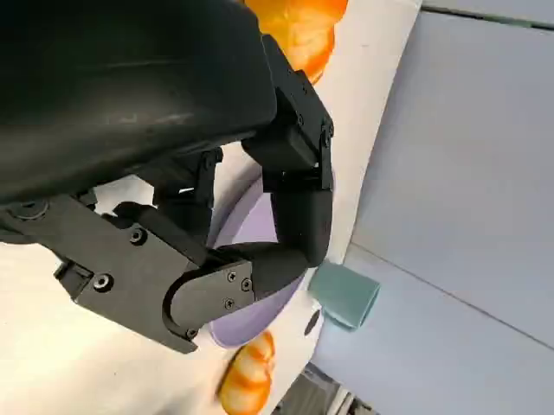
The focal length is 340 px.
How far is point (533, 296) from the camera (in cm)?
44.6
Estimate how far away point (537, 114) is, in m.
0.396
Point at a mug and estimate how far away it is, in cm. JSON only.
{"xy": [344, 295], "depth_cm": 47.8}
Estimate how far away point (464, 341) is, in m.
0.512
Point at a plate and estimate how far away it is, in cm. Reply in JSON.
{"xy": [235, 324], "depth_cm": 32.4}
